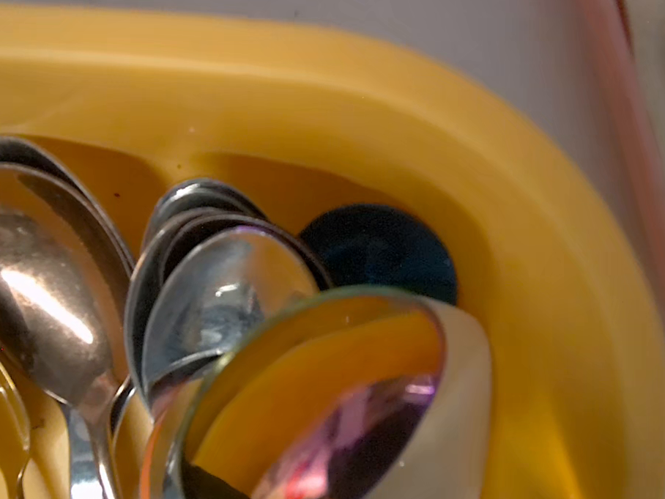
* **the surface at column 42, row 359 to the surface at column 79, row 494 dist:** 43 millimetres.
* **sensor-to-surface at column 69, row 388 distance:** 94 millimetres.
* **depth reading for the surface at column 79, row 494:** 112 millimetres.
